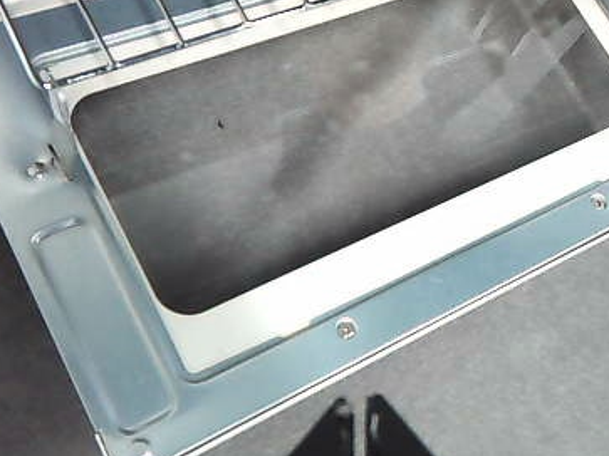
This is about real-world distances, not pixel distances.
> Quick check: how far is the spot at (151, 257) from the spot at (98, 233)?
About 4 cm
> The spot at (386, 383): less than 60 cm from camera?
Yes
> Which is nearer to the camera, would you say: the spot at (135, 71) or the spot at (247, 384)?
The spot at (247, 384)
> Along the viewing direction, how far away is the spot at (52, 109)?
About 27 cm
